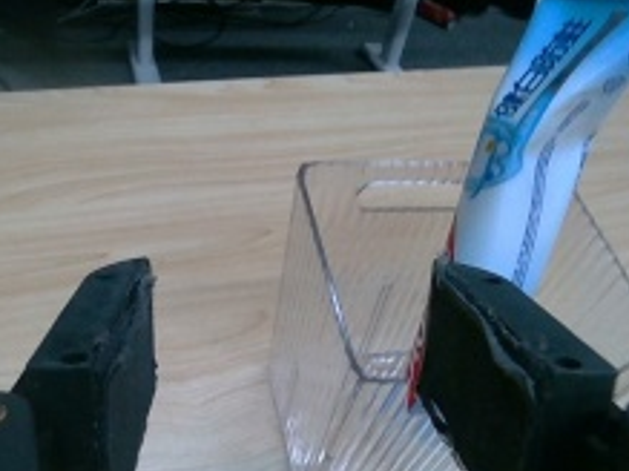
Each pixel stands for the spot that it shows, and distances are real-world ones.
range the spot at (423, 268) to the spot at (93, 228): 18.6 centimeters
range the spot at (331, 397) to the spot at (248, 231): 18.6 centimeters
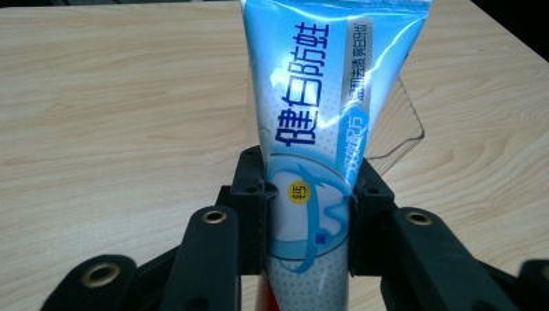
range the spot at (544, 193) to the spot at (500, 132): 8.7 centimeters
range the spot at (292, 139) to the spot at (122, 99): 28.4 centimeters
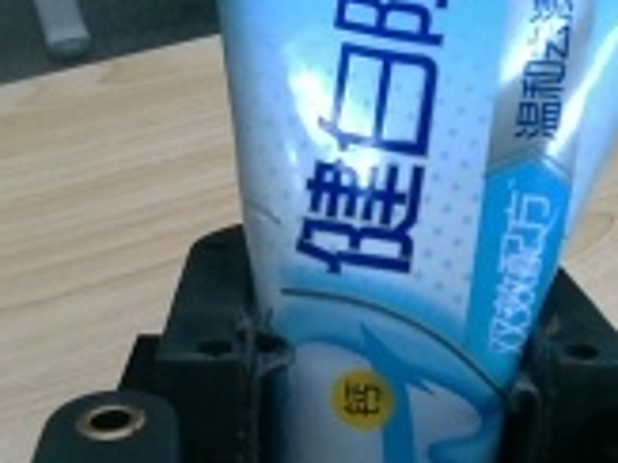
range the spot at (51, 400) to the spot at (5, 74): 114.1 centimeters
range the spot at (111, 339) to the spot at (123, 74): 14.6 centimeters
